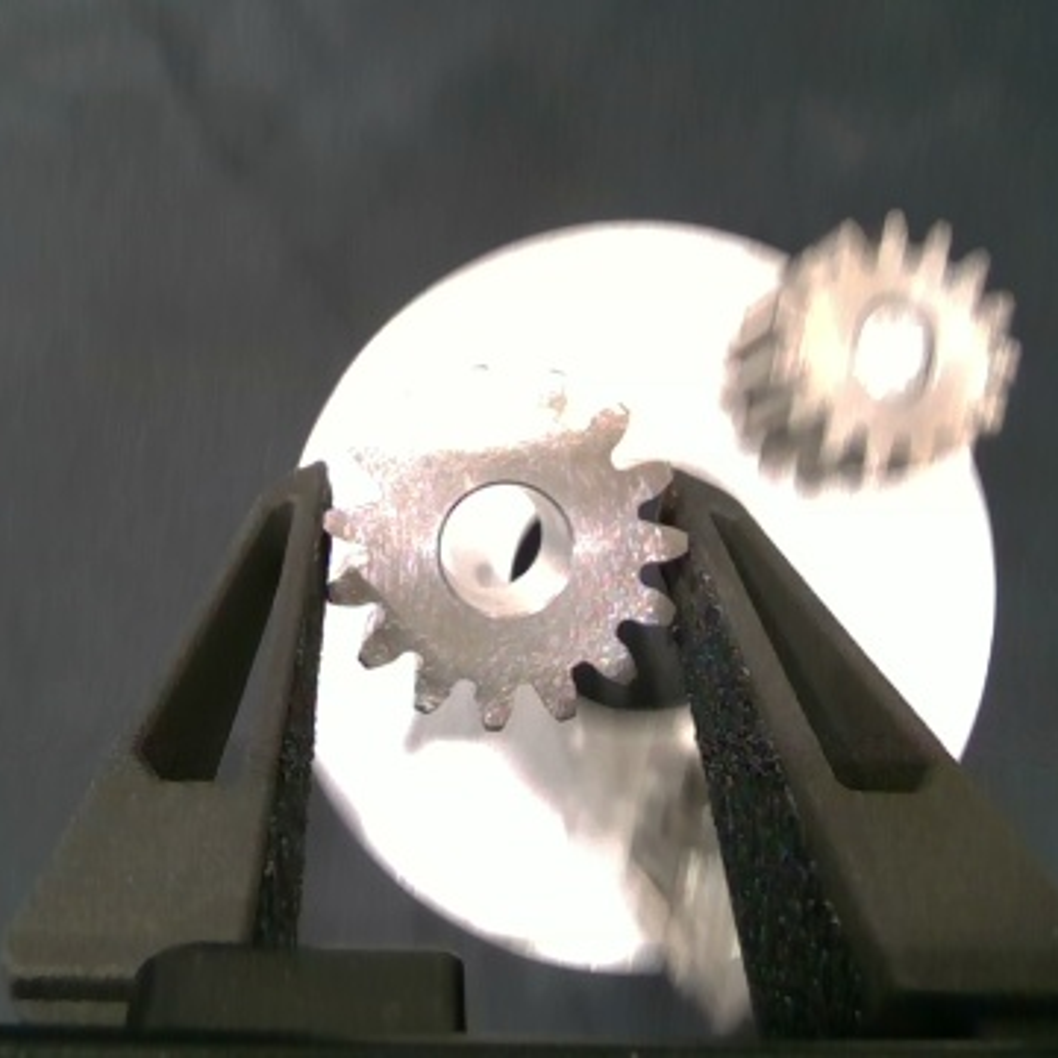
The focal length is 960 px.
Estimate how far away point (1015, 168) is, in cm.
19.7
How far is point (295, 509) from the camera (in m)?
0.110
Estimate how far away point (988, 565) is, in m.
0.182
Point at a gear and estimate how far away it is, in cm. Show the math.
Pixel: (874, 354)
Edge pixels: (823, 243), (917, 462)
Size in the image = sqrt((917 - 823)^2 + (462 - 243)^2) = 238 px
True size ≈ 4.0 cm
Depth = focal length * true size / size in the image = 960 * 4.0 / 238 = 16.1 cm
